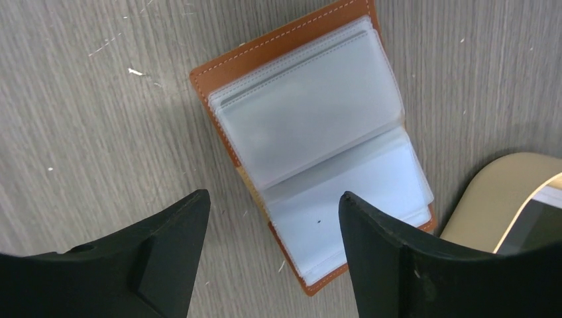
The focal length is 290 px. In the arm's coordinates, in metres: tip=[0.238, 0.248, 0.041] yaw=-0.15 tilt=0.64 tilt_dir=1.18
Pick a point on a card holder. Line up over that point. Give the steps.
Card holder: pixel (319, 132)
Spot straight below the gripper: (266, 186)
Gap right in the image ≈ 0.030 m
Gap up in the image ≈ 0.031 m
Image right, in the arm's axes = (cos(yaw), sin(yaw)) = (cos(-0.15), sin(-0.15)) = (0.989, -0.149)
Image up, in the arm's axes = (-sin(yaw), cos(yaw)) = (0.149, 0.989)
Move = gap right * image right + gap up * image up = 0.030 * (0.989, -0.149) + 0.031 * (0.149, 0.989) = (0.034, 0.026) m
New position = tip + move = (0.238, 0.248) + (0.034, 0.026) = (0.272, 0.274) m
Length of the move = sqrt(0.034^2 + 0.026^2) = 0.043 m
Lined up before the move (within 0.02 m)? 0.043 >= 0.02, so no
